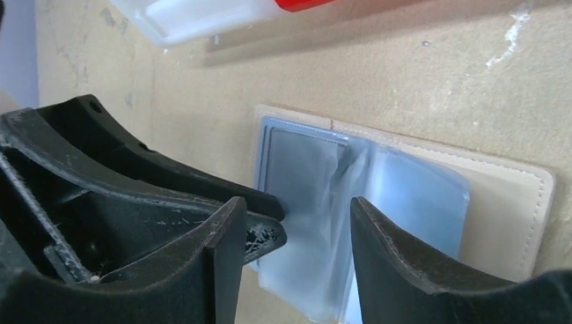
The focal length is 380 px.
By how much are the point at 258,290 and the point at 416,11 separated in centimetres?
19.0

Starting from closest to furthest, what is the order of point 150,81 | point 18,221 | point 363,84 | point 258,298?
point 18,221, point 363,84, point 258,298, point 150,81

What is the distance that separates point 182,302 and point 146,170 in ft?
0.452

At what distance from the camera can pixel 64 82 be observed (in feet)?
1.680

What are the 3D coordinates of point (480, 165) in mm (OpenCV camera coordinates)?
(76, 1, 145)

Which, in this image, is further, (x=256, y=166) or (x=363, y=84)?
(x=256, y=166)

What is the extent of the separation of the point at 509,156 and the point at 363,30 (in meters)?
0.086

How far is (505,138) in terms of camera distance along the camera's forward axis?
5.43 inches

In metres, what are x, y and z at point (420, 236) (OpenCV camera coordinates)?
(0.058, 0.032, 0.162)

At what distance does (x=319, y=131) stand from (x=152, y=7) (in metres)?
0.126

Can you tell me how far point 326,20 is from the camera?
7.63 inches

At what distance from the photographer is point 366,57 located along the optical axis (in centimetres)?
17.9

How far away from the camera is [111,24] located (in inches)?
15.29

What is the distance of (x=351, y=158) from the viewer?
0.615 feet

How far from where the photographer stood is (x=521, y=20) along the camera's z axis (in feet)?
0.431

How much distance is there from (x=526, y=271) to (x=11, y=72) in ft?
2.392

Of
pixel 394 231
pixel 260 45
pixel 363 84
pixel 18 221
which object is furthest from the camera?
pixel 260 45

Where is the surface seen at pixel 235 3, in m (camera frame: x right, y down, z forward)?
(-0.024, -0.077, 0.186)

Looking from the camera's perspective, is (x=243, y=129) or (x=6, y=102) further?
(x=243, y=129)

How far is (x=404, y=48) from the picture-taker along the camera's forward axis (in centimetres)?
16.5

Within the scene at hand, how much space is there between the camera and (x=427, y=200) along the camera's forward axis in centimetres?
16.0

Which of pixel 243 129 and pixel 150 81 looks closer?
pixel 243 129

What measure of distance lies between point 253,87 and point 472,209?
146mm
